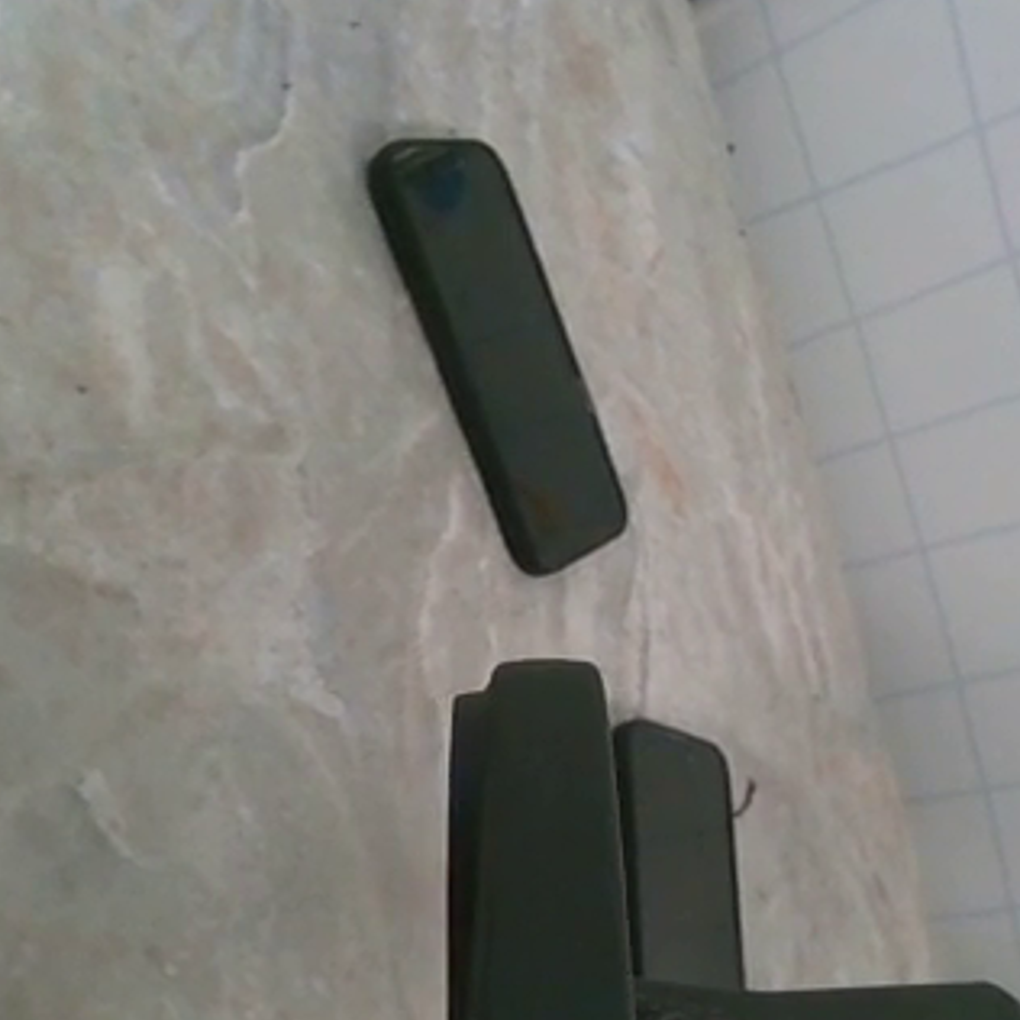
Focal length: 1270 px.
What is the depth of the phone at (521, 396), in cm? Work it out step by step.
Real span ≈ 14.9 cm
Edge pixels: (422, 141), (583, 556)
Span in pixels = sqrt((583 - 422)^2 + (556 - 141)^2) = 445 px
Depth = focal length * real span / span in pixels = 1270 * 14.9 / 445 = 42.5 cm
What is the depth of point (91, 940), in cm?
26.8
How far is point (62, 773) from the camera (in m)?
0.271
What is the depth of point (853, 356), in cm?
73.1
